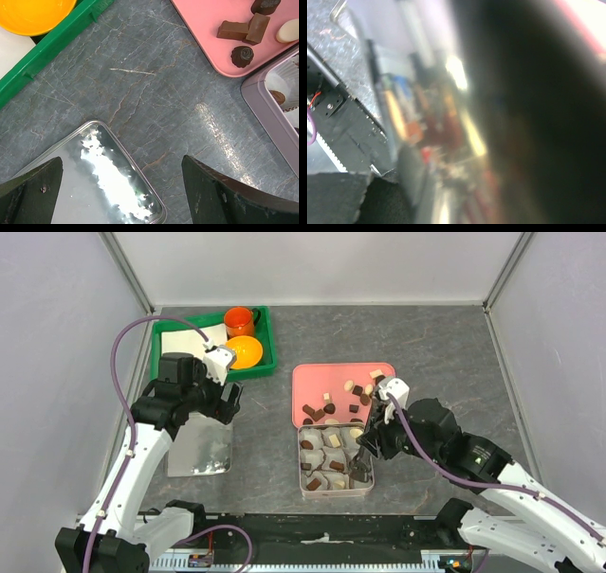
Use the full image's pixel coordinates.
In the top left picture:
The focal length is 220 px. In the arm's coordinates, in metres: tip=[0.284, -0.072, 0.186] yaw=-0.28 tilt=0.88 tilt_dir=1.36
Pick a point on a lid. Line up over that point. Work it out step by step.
Lid: at (104, 194)
Going straight down, the gripper lands at: (133, 145)
Error right in the picture: about -0.043 m
Error up in the picture: about -0.074 m
Picture right, in the arm's axes = (cos(yaw), sin(yaw)) = (cos(-0.28), sin(-0.28)) = (0.961, -0.276)
Picture up, in the arm's axes = (-sin(yaw), cos(yaw)) = (0.276, 0.961)
Move = error right * picture right + error up * picture up = -0.043 * (0.961, -0.276) + (-0.074) * (0.276, 0.961) = (-0.062, -0.059) m
Target = tip + move = (0.284, -0.072) + (-0.062, -0.059) = (0.222, -0.131) m
Distance to move = sqrt((-0.062)^2 + (-0.059)^2) = 0.086 m
Already lined up (within 0.02 m)? 0.086 >= 0.02, so no
